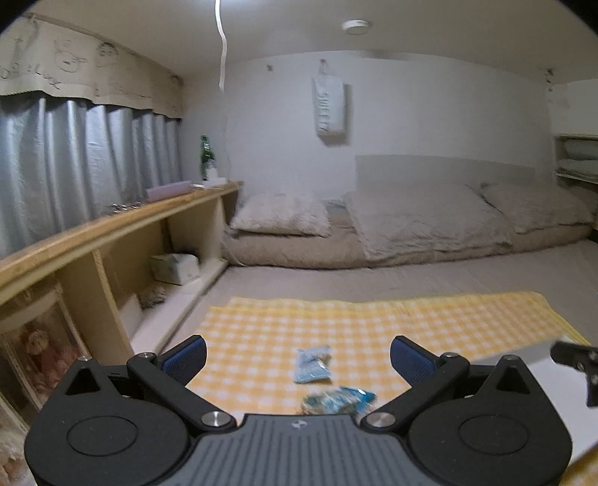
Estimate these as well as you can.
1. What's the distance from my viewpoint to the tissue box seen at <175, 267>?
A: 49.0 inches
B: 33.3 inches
B
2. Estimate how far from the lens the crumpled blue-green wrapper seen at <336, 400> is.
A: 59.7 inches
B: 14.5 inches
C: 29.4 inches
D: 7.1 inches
B
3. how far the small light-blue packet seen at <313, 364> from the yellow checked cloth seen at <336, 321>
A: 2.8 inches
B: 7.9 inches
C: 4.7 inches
B
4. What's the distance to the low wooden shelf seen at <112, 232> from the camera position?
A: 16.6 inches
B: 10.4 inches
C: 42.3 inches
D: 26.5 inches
A
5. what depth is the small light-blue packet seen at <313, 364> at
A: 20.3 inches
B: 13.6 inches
A
